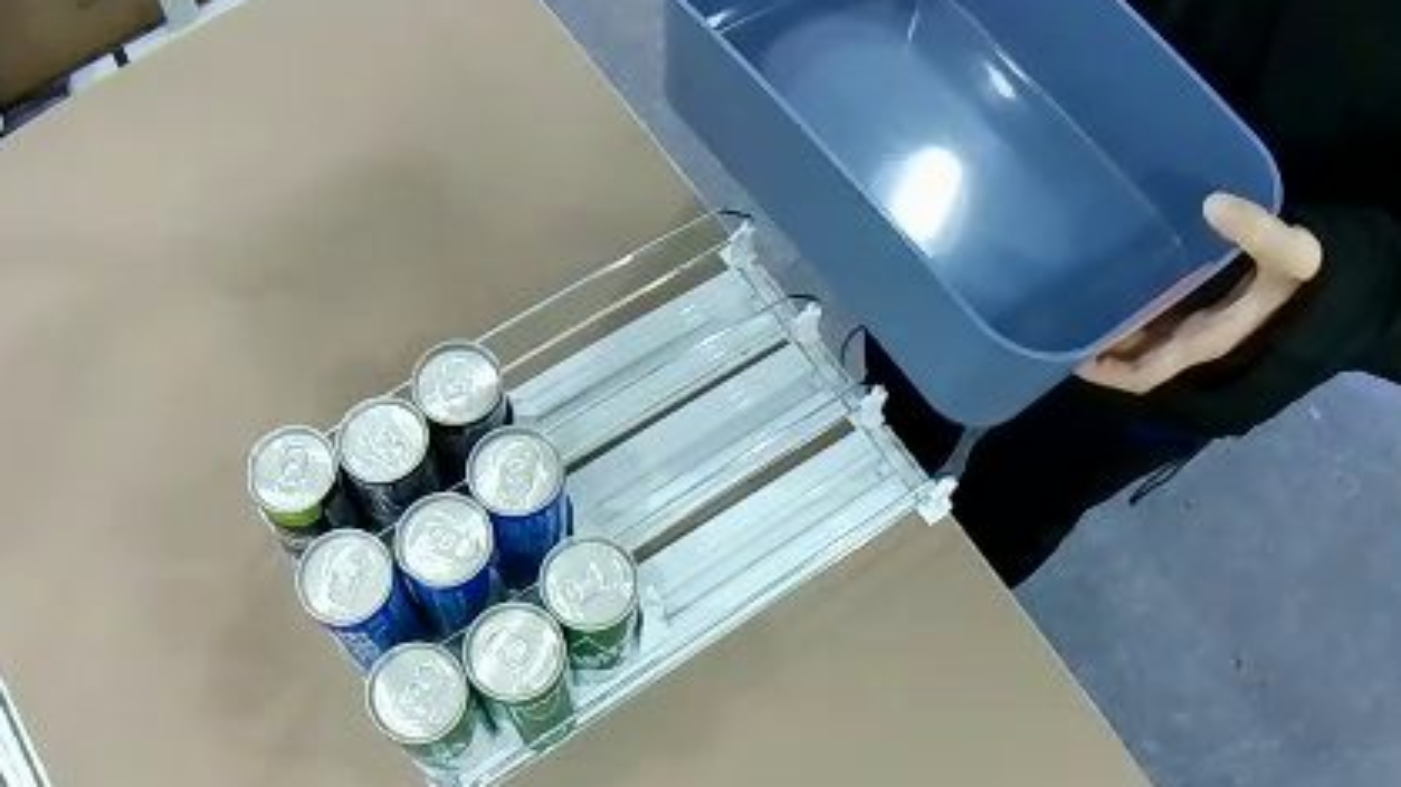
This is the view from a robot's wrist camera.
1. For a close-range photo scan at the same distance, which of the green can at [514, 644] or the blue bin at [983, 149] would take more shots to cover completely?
the blue bin
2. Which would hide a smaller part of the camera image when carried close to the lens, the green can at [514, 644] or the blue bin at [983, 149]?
the green can
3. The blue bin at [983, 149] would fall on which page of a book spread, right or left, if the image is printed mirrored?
left
